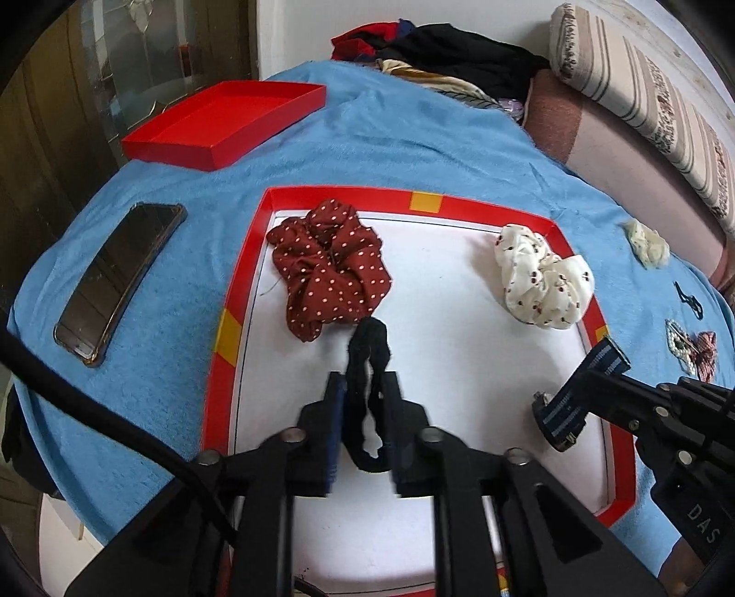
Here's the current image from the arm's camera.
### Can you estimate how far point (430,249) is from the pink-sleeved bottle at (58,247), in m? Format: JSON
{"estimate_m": null}

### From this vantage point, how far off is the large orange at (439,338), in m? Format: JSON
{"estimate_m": null}

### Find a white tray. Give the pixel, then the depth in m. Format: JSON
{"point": [460, 368], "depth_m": 0.157}

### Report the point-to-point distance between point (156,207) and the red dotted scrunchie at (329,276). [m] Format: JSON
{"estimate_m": 0.202}

